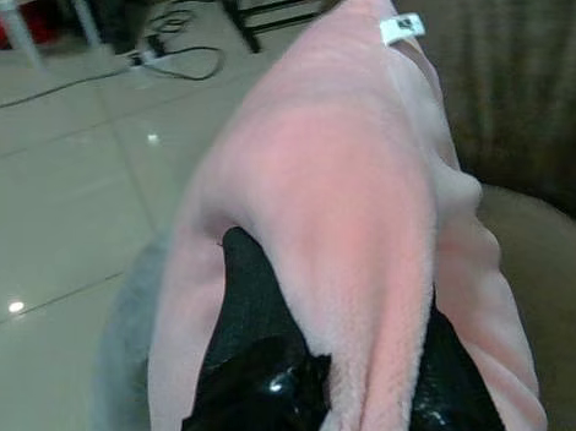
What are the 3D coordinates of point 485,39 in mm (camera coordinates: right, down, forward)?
(214, -190, 534)

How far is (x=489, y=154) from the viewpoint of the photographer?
2.008ft

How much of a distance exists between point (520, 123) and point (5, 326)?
3.268 ft

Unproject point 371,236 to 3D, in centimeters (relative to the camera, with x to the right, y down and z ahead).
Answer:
(1.1, 0.3, 6.3)

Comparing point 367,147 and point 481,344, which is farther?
point 481,344

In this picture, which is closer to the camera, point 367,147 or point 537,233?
point 367,147

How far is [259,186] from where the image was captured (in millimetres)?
75

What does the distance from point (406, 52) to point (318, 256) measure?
0.380 ft

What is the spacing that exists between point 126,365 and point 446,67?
0.488 meters

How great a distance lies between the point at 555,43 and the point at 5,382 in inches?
40.49

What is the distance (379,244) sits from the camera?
0.205 ft

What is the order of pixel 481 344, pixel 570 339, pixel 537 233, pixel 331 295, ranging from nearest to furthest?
pixel 331 295
pixel 481 344
pixel 570 339
pixel 537 233

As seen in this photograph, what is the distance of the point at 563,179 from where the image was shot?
23.04 inches

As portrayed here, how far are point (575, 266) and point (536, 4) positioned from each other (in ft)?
0.928

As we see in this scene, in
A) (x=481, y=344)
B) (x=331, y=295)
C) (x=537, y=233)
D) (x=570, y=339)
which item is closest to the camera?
(x=331, y=295)

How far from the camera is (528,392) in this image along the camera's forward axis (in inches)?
5.02

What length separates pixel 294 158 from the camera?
0.074 meters

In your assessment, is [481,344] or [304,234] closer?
[304,234]

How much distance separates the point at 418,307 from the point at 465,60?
1.804ft

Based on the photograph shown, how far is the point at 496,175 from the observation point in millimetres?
631

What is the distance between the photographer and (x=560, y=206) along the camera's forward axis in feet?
1.999

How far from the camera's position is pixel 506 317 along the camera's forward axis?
13.9 centimetres

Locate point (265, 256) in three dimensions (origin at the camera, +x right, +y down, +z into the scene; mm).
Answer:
(-3, 6, 69)
